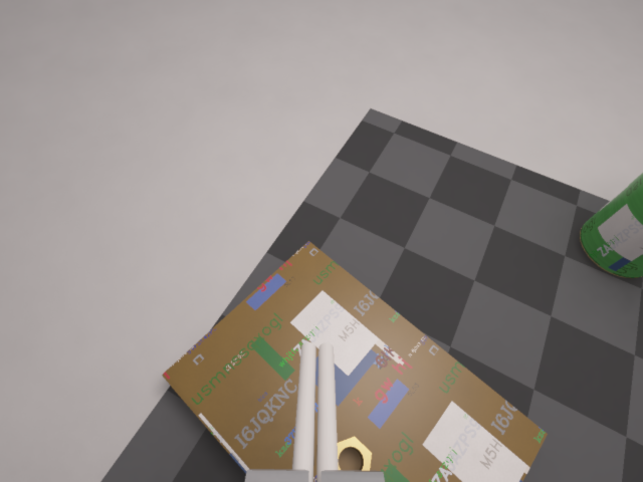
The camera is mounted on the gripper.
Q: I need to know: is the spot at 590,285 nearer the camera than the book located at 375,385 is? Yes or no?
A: No
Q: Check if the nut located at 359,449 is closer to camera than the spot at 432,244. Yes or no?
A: Yes
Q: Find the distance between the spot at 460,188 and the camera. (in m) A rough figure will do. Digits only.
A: 0.31
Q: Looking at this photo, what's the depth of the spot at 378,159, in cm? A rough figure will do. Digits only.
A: 33
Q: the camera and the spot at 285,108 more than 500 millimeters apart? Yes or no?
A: No
